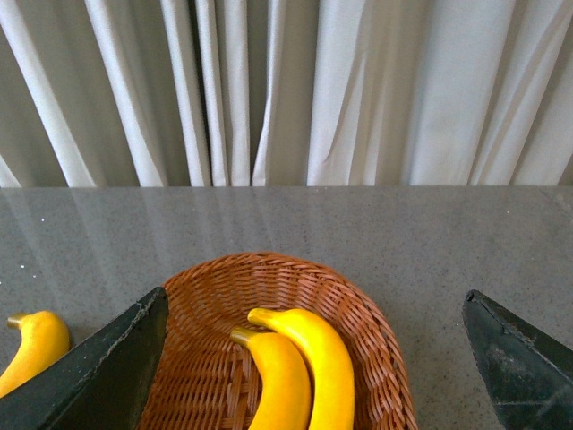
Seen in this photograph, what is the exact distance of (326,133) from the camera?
0.577m

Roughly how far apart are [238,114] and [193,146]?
0.324ft

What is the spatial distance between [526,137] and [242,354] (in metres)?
0.563

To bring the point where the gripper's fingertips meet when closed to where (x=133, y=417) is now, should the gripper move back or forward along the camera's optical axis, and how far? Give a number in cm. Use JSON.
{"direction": "back", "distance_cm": 1.8}

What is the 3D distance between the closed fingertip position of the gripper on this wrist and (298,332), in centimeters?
23.5

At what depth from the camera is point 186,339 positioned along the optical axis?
35.2 cm

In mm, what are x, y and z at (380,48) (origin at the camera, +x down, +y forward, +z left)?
(-244, 509, -135)

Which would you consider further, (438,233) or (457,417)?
(438,233)

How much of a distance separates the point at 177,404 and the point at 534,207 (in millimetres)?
599

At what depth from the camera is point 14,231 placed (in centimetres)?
53.8

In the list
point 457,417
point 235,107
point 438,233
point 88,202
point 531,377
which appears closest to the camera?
point 531,377

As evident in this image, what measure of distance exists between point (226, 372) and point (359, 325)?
12.9 centimetres

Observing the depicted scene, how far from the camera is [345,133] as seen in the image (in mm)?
576

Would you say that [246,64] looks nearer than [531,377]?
No

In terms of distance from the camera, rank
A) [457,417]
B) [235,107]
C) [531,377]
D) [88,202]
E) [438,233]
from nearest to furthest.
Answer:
[531,377] → [457,417] → [438,233] → [235,107] → [88,202]

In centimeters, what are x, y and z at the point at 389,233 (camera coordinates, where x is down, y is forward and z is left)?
(2.1, 52.4, -15.0)

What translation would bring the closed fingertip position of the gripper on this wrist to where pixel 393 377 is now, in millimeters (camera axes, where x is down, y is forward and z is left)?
(95, 163, -71)

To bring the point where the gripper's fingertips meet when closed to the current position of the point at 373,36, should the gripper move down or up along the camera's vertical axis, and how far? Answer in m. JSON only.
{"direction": "up", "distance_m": 0.275}

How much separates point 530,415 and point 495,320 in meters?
0.020

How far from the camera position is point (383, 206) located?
1.929 feet

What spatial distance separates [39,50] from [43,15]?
0.049m

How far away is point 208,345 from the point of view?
1.155ft

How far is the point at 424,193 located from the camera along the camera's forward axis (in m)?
0.624

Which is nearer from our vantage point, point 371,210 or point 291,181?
point 371,210

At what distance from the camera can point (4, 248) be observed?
1.652 ft

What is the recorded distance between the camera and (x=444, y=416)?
30.2 centimetres

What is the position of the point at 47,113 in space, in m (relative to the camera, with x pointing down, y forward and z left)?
(-0.170, 0.568, 0.386)
